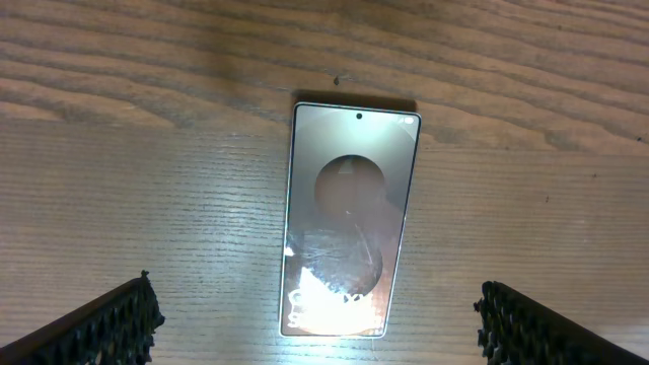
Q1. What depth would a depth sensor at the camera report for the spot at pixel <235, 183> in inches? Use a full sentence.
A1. The photo places the spot at pixel <235, 183> at a depth of 8.1 in.

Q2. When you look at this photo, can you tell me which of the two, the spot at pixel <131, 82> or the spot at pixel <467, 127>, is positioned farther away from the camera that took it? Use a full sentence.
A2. Seen from the camera, of the spot at pixel <131, 82> and the spot at pixel <467, 127> the further one is the spot at pixel <467, 127>.

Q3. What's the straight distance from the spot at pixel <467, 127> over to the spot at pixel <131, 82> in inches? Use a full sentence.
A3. As the crow flies, the spot at pixel <467, 127> to the spot at pixel <131, 82> is 8.1 in.

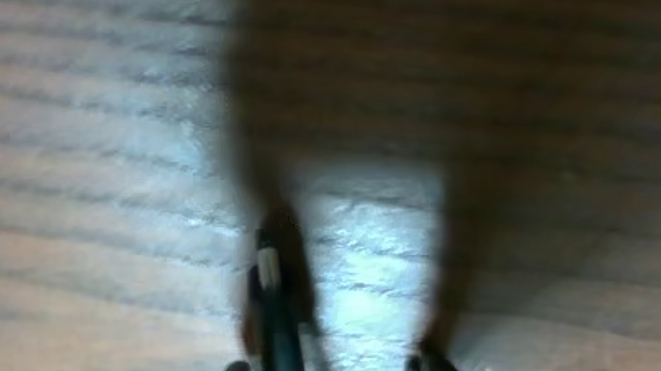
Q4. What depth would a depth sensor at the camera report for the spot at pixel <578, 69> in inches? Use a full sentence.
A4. The photo places the spot at pixel <578, 69> at a depth of 2.5 in.

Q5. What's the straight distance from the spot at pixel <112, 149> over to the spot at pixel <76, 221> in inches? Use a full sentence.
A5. As the crow flies, the spot at pixel <112, 149> to the spot at pixel <76, 221> is 0.6 in.

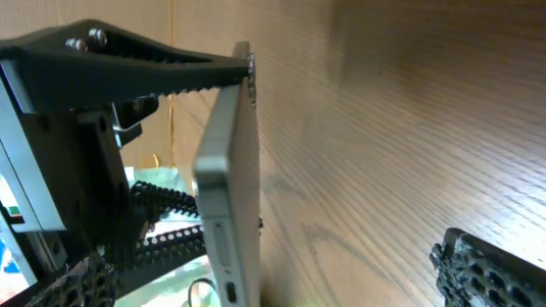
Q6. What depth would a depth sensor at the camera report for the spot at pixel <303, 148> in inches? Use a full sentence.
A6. The photo places the spot at pixel <303, 148> at a depth of 11.9 in.

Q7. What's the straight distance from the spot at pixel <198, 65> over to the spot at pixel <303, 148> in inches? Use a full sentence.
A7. As the crow flies, the spot at pixel <198, 65> to the spot at pixel <303, 148> is 7.4 in.

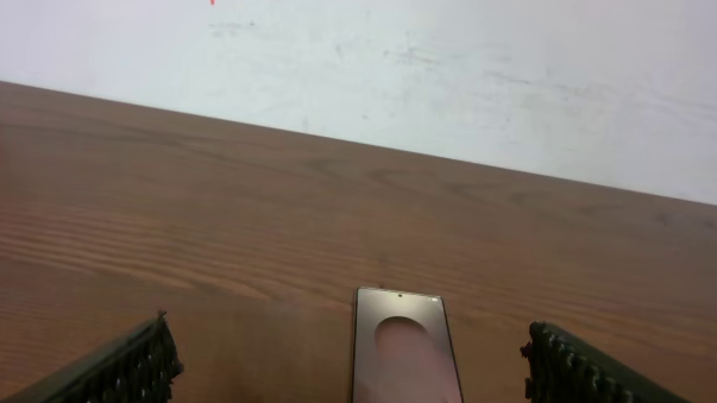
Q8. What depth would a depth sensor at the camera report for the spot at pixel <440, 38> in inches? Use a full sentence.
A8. The photo places the spot at pixel <440, 38> at a depth of 21.2 in.

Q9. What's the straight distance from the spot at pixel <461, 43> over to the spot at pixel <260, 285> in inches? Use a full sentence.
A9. As the crow flies, the spot at pixel <461, 43> to the spot at pixel <260, 285> is 16.9 in.

